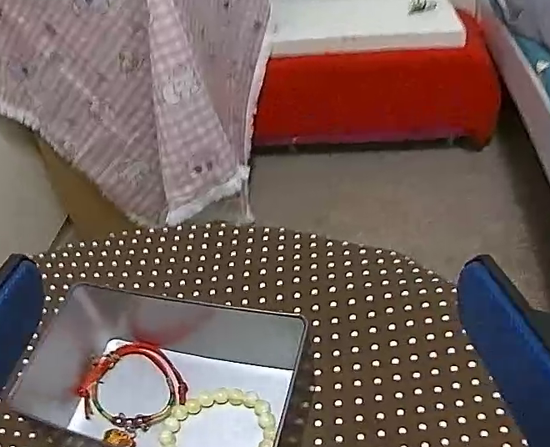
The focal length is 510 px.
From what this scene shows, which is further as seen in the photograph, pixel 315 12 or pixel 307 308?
pixel 315 12

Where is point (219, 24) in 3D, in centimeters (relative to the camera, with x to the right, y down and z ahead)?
(-13.1, -47.0, 115.5)

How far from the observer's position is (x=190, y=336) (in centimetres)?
30.6

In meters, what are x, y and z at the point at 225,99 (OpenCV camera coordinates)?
(-0.113, -0.280, 1.146)

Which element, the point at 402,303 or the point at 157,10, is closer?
the point at 402,303

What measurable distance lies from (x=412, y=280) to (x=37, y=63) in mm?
958

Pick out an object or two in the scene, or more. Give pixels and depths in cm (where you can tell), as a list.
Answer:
- red string bracelet [129,378]
- round polka-dot table [383,407]: 28.7 cm
- pale bead bracelet [221,432]

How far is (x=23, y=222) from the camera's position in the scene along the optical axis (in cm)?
118.7

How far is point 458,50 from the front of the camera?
49.96 inches

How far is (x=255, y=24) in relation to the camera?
1.29 m

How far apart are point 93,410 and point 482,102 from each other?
4.411ft

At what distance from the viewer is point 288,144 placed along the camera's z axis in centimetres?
161.3

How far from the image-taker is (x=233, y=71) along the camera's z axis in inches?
48.78

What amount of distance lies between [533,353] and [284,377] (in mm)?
241

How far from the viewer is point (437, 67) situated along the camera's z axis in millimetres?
1295

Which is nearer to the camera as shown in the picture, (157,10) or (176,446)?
(176,446)

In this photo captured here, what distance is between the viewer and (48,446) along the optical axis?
28.4 centimetres

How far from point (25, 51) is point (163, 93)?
0.36 meters
